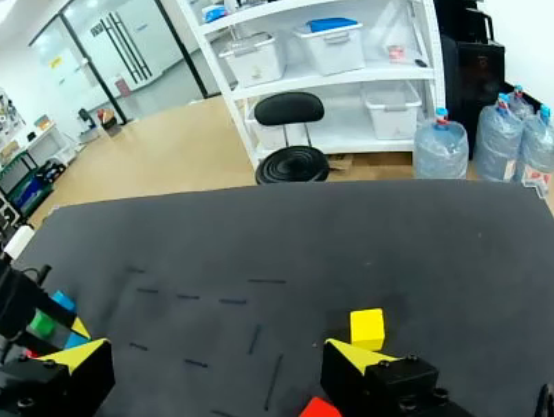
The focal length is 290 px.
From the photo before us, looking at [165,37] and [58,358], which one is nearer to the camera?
[58,358]

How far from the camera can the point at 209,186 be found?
1.979 meters

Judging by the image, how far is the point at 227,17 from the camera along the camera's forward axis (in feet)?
3.937

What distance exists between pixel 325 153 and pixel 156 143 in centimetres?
207.0

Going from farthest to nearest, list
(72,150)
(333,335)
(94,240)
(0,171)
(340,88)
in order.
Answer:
1. (72,150)
2. (0,171)
3. (340,88)
4. (94,240)
5. (333,335)

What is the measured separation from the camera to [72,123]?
157.14 inches

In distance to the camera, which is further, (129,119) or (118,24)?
(129,119)

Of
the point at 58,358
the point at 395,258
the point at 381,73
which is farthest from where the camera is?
the point at 381,73

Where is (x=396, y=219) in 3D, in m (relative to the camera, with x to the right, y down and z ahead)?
(0.157, 0.011, 0.357)

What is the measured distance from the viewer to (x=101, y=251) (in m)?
0.477

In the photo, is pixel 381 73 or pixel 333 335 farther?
pixel 381 73

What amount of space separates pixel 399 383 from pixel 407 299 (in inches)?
9.52

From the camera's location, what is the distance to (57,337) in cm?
33.8

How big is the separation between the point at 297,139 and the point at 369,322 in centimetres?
154.6

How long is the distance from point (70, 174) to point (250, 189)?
4.124 metres

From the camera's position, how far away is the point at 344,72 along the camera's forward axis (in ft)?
4.249

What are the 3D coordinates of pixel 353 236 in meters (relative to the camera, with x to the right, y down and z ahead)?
(0.097, 0.033, 0.357)

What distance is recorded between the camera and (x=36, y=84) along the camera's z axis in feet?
10.778

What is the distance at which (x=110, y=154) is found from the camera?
326.8 cm

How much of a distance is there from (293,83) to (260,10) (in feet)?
1.353

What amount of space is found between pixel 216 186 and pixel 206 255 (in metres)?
1.599

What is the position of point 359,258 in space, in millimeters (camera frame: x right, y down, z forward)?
(98, 56, 329)

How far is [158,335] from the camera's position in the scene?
31.2 cm
